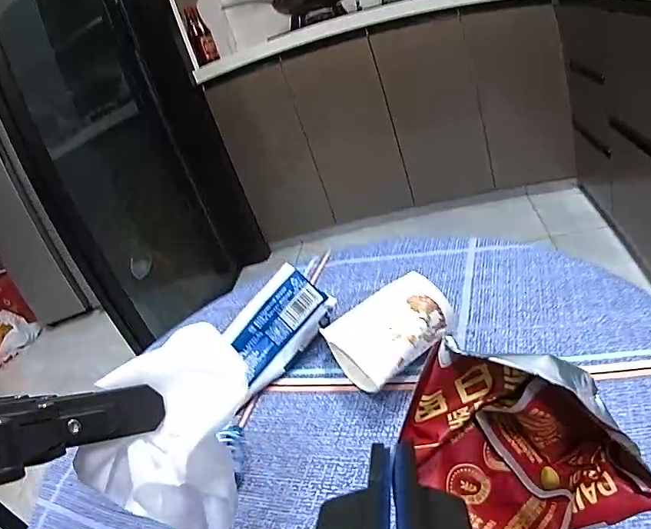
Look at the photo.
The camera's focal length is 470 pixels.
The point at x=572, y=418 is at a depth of 4 in.
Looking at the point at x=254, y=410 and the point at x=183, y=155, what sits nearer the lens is the point at x=254, y=410.
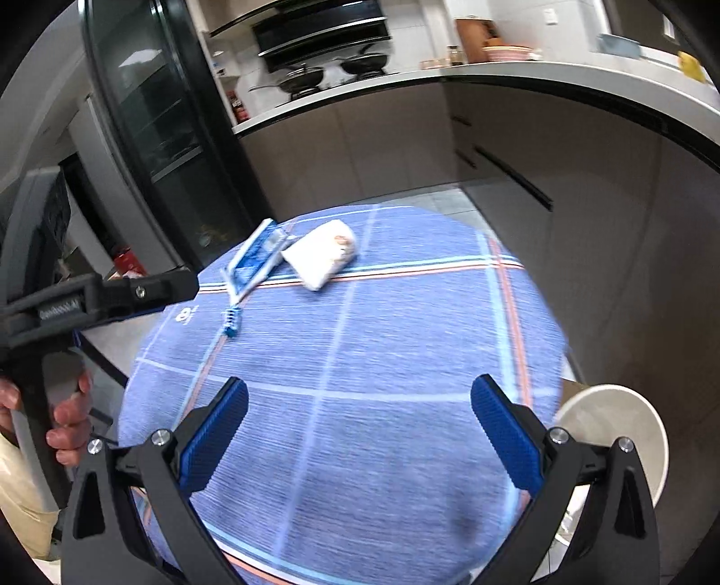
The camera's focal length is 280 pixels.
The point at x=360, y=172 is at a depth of 62 in.
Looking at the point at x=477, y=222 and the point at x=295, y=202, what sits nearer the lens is the point at x=477, y=222.
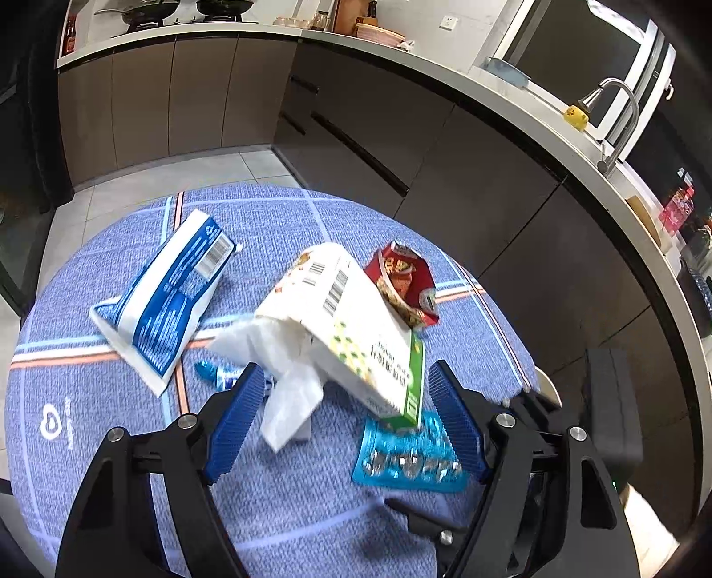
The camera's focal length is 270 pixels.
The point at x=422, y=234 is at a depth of 32 in.
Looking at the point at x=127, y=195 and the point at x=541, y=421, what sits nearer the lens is the point at x=541, y=421.
